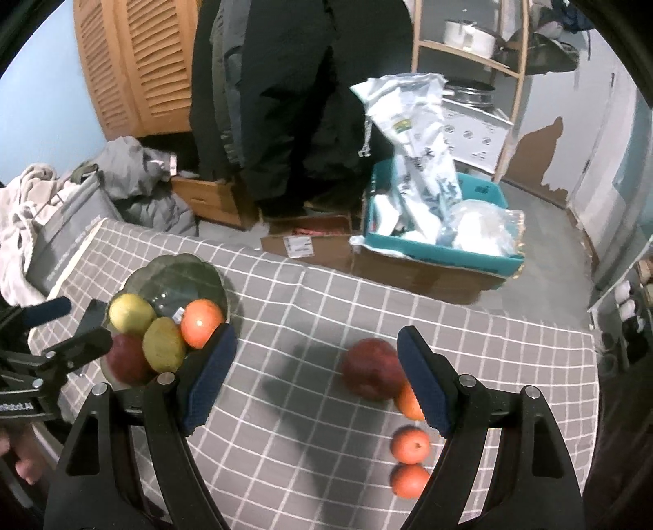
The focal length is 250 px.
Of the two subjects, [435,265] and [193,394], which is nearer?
[193,394]

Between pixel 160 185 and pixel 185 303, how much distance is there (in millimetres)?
730

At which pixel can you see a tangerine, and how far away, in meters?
[406,401], 0.233 meters

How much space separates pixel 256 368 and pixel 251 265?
0.161 meters

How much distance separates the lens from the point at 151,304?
35.1 centimetres

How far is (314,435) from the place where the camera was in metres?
0.241

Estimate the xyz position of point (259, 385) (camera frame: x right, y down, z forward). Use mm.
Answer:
(-66, 143, 266)

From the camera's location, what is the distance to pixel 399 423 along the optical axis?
0.820 feet

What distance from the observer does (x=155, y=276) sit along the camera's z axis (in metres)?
0.377

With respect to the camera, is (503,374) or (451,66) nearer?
(503,374)

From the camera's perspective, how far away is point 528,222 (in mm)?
991

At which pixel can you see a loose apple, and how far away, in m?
(369, 372), 0.234 m

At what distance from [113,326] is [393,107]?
1.919 ft

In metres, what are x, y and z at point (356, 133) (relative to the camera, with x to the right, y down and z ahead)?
(0.084, -0.273, 0.473)

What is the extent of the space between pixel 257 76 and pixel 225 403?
528mm

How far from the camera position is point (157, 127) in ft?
2.162

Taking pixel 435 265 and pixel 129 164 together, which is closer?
pixel 435 265

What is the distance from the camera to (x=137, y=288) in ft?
1.146

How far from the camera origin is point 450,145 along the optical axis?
0.545m
